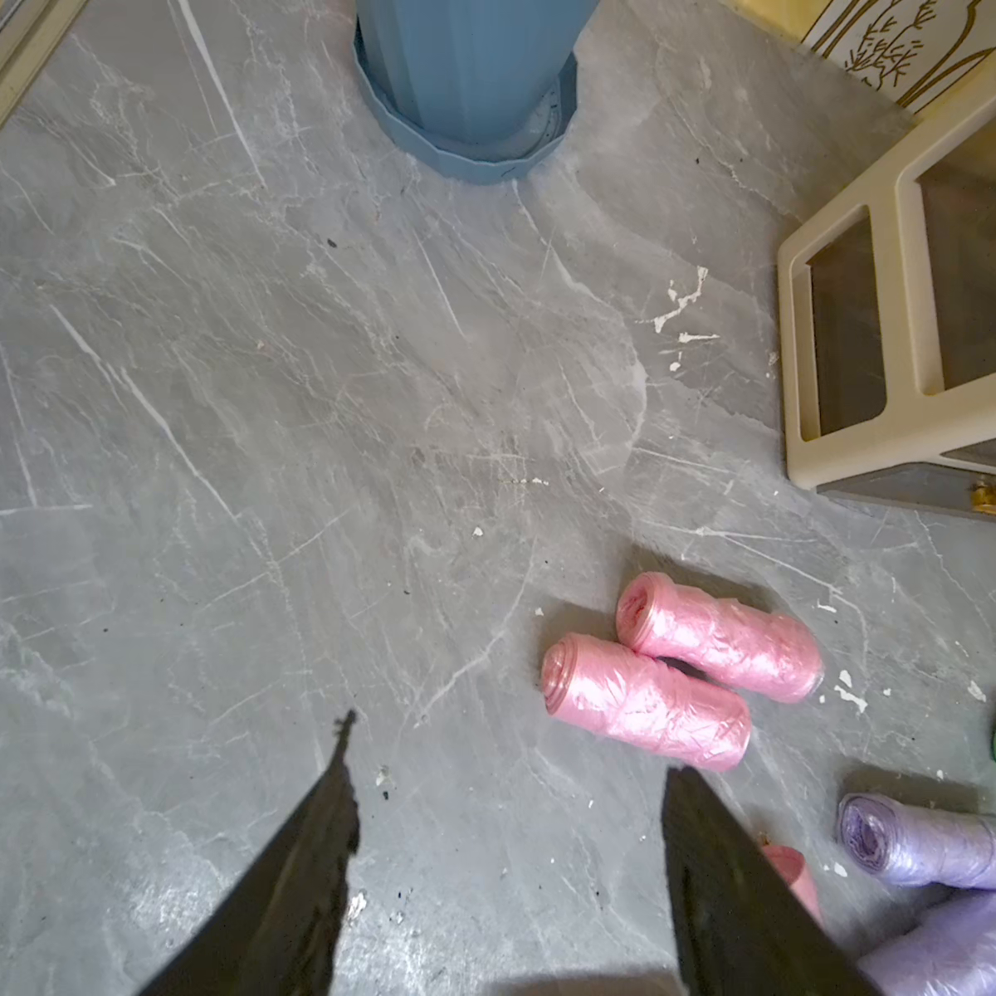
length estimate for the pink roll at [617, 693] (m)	0.10
